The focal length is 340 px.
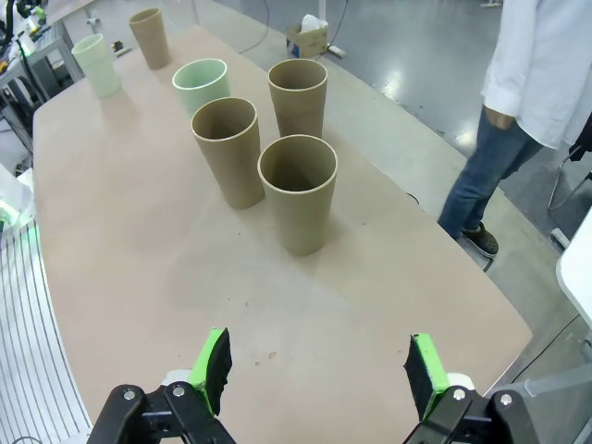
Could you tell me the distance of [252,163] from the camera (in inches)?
17.37

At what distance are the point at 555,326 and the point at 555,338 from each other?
0.196 ft

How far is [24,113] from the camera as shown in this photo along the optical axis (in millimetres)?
1742

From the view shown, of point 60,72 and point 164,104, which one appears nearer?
point 164,104

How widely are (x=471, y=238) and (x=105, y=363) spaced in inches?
58.66

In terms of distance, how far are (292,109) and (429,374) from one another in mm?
423

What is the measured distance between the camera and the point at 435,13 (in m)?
2.720

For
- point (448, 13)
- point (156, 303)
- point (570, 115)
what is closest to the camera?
point (156, 303)

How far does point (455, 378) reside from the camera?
9.3cm

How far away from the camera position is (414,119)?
6.127ft

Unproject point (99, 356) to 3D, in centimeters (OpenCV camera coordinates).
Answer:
(-29.1, 18.2, 41.0)

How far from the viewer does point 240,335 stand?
42.3 cm

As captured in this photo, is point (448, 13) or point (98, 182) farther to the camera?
point (448, 13)

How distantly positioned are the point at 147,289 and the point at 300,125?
339mm

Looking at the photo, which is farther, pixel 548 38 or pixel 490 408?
pixel 548 38

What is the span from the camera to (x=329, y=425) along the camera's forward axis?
0.358 metres

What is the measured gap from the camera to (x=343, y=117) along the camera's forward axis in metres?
1.891

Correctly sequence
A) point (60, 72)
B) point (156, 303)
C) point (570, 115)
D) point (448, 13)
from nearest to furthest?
point (156, 303) < point (570, 115) < point (60, 72) < point (448, 13)

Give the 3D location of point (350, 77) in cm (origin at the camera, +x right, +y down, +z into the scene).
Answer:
(37.9, -108.8, 210.3)

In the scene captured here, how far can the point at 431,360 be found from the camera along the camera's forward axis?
10.2 cm

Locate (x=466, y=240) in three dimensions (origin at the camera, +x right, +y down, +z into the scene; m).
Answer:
(0.820, 0.033, 1.444)

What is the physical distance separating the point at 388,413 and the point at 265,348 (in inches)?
7.07

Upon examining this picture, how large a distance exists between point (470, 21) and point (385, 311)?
12.077 feet
